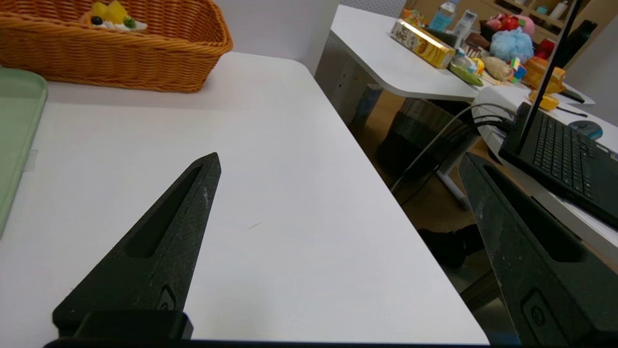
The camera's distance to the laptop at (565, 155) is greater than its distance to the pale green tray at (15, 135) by 12.7 inches.
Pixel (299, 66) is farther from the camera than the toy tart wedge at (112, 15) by 9.1 inches.
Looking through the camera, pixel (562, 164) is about 23.4 inches away.
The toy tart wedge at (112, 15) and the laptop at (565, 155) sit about 32.5 inches from each other.
